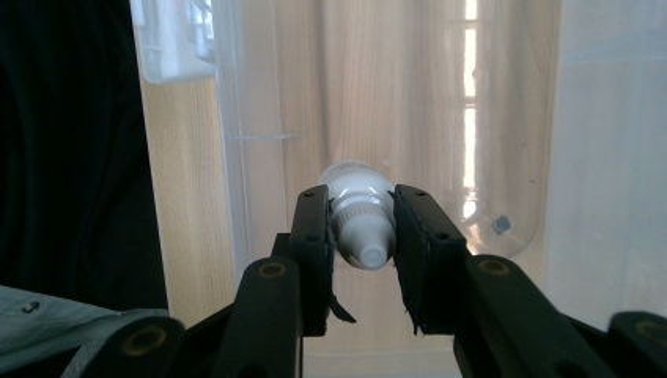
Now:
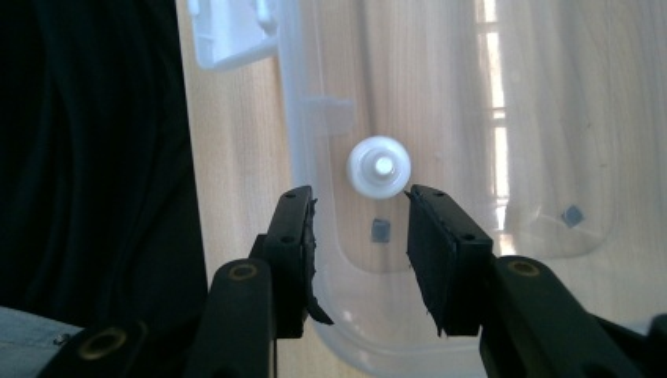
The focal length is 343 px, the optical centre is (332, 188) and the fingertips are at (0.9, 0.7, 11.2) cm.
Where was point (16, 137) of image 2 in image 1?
out of view
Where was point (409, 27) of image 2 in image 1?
[367, 34]
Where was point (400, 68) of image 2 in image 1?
[355, 76]
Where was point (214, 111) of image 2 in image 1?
[170, 105]
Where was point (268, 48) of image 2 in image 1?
[209, 74]
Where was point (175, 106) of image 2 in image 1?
[131, 76]
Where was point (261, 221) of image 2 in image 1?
[216, 214]
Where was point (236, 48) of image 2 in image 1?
[182, 67]
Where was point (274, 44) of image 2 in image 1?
[214, 74]
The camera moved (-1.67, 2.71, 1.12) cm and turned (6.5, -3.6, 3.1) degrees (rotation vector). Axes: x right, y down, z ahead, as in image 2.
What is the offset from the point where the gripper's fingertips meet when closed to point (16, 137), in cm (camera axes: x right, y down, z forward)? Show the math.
Same point in image 1: out of view, so can't triangulate
Depth ≈ 21.8 cm
Right of the camera ≈ -20.3 cm
Down from the camera ≈ -3.3 cm
Offset = (right, down, depth) - fingertips = (-20.3, -3.3, 21.8) - (0.9, 0.7, 11.2) = (-21.2, -4.0, 10.6) cm
Would closing now pinch that exact spot? no
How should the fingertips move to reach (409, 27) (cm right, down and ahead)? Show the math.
Same point in image 1: (367, 34)
Lens distortion: small
With the camera's turn undone = (367, 34) rotated by (-6.5, 3.6, -3.1) degrees = (380, 76)
Parallax in y = 76 - 27 = 49 px
Pixels from centre = 76 - 188 = -112 px
Depth = (focal length × move down - pixels from centre × move ahead) / parallax = (343 × 2.71 - (-112) × 1.12) / 49 = (929.53 - (-125.44)) / 49 = 1054.97 / 49 = 21.5 cm
Right of the camera = (x - centre x) × depth / focal length = (409 - 332) × 21.5 / 343 = 4.8 cm
Down from the camera = (y - centre y) × depth / focal length = (27 - 188) × 21.5 / 343 = -10.1 cm
Offset = (right, down, depth) - fingertips = (4.8, -10.1, 21.5) - (0.9, 0.7, 11.2) = (3.9, -10.8, 10.3) cm
Would closing now pinch that exact spot? no
